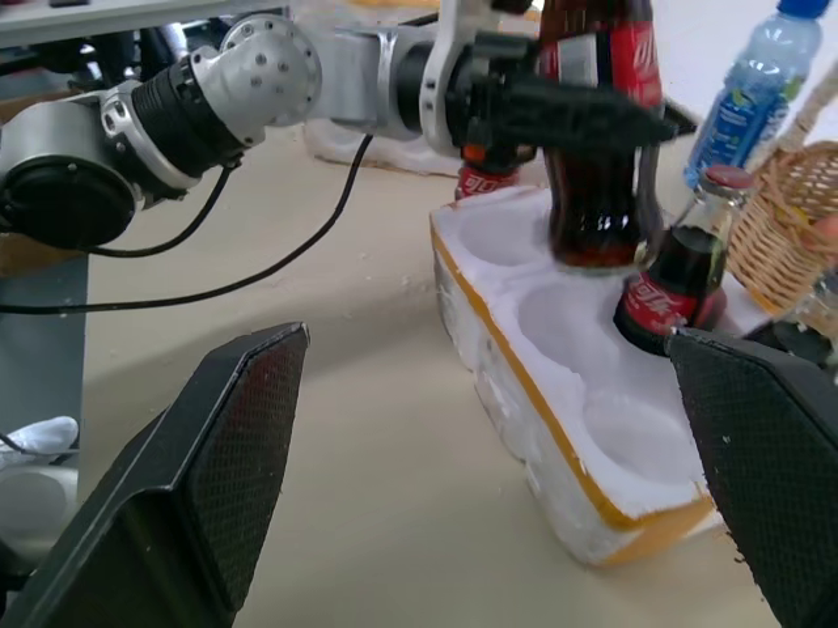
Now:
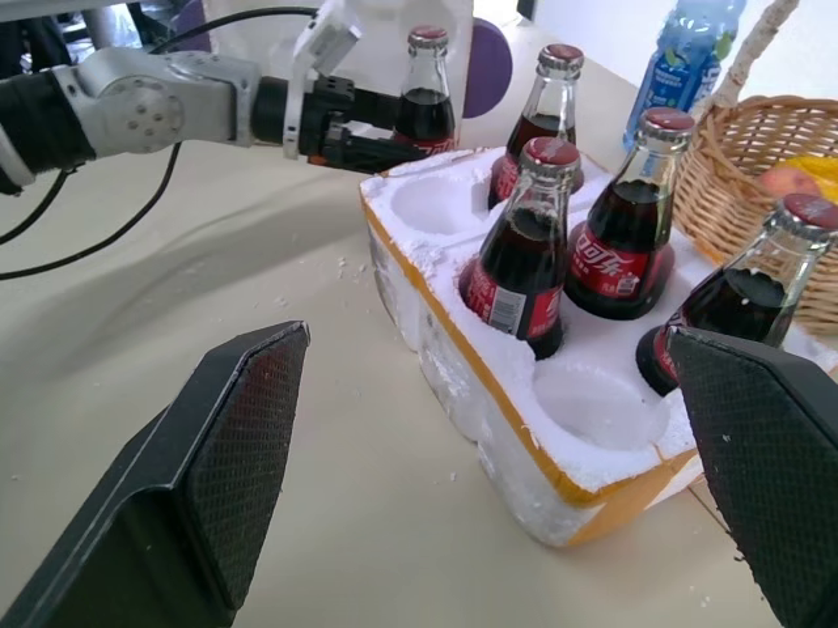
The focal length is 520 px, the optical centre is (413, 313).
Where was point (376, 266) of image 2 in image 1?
[439, 289]
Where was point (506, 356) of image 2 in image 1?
[559, 385]
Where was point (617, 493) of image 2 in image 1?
[656, 522]
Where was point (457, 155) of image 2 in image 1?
[522, 189]
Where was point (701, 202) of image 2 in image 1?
[758, 244]
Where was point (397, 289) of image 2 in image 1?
[458, 313]
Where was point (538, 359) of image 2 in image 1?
[589, 390]
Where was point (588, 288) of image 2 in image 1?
[638, 324]
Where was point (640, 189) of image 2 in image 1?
[697, 235]
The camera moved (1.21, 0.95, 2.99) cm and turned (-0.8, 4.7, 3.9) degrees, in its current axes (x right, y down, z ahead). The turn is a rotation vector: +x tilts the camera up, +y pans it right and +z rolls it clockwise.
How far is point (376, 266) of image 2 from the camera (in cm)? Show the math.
Same point in image 1: (439, 289)
Lens distortion: small
Corrected for the turn = (439, 289) rotated by (0.8, -4.7, -3.9) degrees = (394, 281)
Disparity in x = 394 − 376 = 18 px
Pixels from centre = 394 − 413 = -19 px
Depth = (focal length × move right − pixels from centre × move ahead) / disparity = (520 × 1.21 − (-19) × 2.99) / 18 = (629.2 − (-56.81)) / 18 = 686.01 / 18 = 38.1 cm
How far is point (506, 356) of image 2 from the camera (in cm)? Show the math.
Same point in image 1: (559, 385)
Lens distortion: small
Corrected for the turn = (559, 385) rotated by (0.8, -4.7, -3.9) degrees = (518, 368)
Disparity in x = 518 − 506 = 12 px
Pixels from centre = 518 − 413 = 105 px
Depth = (focal length × move right − pixels from centre × move ahead) / disparity = (520 × 1.21 − 105 × 2.99) / 12 = (629.2 − 313.95) / 12 = 315.25 / 12 = 26.3 cm
